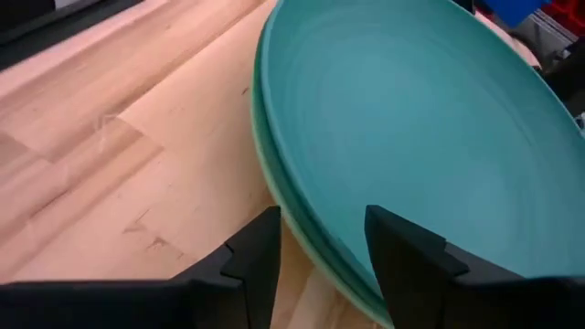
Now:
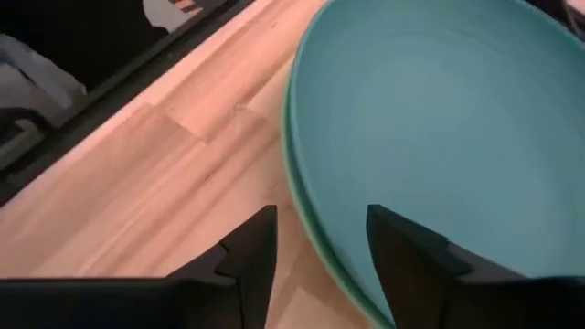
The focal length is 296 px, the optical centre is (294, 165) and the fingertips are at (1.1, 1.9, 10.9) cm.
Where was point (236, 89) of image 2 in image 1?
[105, 96]
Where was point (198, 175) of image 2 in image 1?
[32, 202]
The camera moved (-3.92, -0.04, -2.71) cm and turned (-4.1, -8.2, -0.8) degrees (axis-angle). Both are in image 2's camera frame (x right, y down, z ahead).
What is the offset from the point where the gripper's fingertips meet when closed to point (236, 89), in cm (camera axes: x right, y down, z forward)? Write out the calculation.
Same point in image 1: (105, 96)
Lens distortion: small
With the camera's turn undone = (105, 96) rotated by (4.1, 8.2, 0.8) degrees = (158, 77)
Parallax in x = 158 − 236 = -78 px
Pixels from centre = 158 − 294 = -136 px
Depth = (focal length × move right − pixels from centre × move ahead) / parallax = (296 × (-3.92) − (-136) × (-2.71)) / (-78) = (-1160.32 − 368.56) / (-78) = -1528.88 / (-78) = 19.6 cm
Right of the camera = (x − centre x) × depth / focal length = (236 − 294) × 19.6 / 296 = -3.8 cm
Down from the camera = (y − centre y) × depth / focal length = (89 − 165) × 19.6 / 296 = -5.0 cm
From the fingertips = (right, down, depth) − fingertips = (-3.8, -5.0, 19.6) − (1.1, 1.9, 10.9) = (-4.9, -6.9, 8.7) cm
Is that point where the fingertips would close? no
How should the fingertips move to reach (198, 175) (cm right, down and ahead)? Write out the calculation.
Same point in image 1: (32, 202)
Lens distortion: small
With the camera's turn undone = (32, 202) rotated by (4.1, 8.2, 0.8) degrees = (100, 175)
Parallax in x = 100 − 198 = -98 px
Pixels from centre = 100 − 294 = -194 px
Depth = (focal length × move right − pixels from centre × move ahead) / parallax = (296 × (-3.92) − (-194) × (-2.71)) / (-98) = (-1160.32 − 525.74) / (-98) = -1686.06 / (-98) = 17.2 cm
Right of the camera = (x − centre x) × depth / focal length = (198 − 294) × 17.2 / 296 = -5.6 cm
Down from the camera = (y − centre y) × depth / focal length = (175 − 165) × 17.2 / 296 = 0.6 cm
From the fingertips = (right, down, depth) − fingertips = (-5.6, 0.6, 17.2) − (1.1, 1.9, 10.9) = (-6.7, -1.3, 6.3) cm
Is that point where the fingertips would close? no
